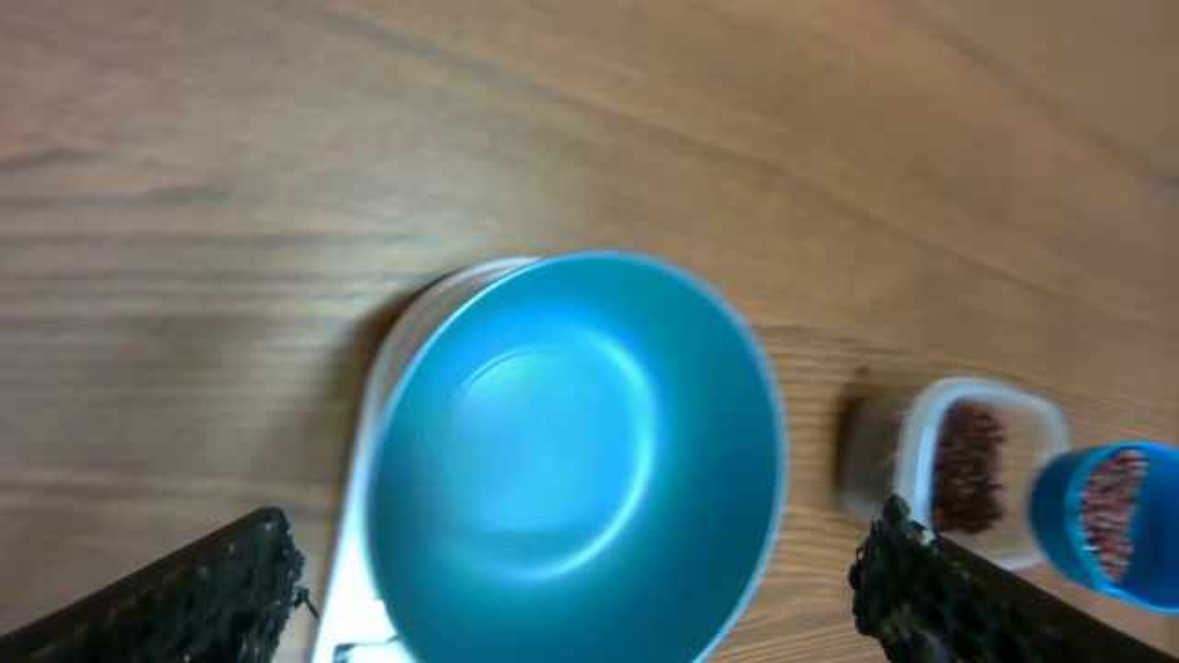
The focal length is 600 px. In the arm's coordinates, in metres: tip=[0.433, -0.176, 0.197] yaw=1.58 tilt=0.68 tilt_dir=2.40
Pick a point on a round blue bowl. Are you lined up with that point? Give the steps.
Round blue bowl: pixel (1148, 588)
Going straight down, the gripper lands at: (406, 432)
Offset right in the image: about 0.367 m
Offset up in the image: about -0.095 m
Image right, in the arm's axes = (cos(yaw), sin(yaw)) = (cos(1.58), sin(1.58)) = (-0.009, 1.000)
Image up, in the arm's axes = (-sin(yaw), cos(yaw)) = (-1.000, -0.009)
Move = offset right * image right + offset up * image up = 0.367 * (-0.009, 1.000) + (-0.095) * (-1.000, -0.009) = (0.092, 0.368) m
Goal = tip + move = (0.433, -0.176) + (0.092, 0.368) = (0.525, 0.192) m
Distance to move = sqrt(0.092^2 + 0.368^2) = 0.379 m
Lined up (within 0.02 m)? 0.379 >= 0.02, so no
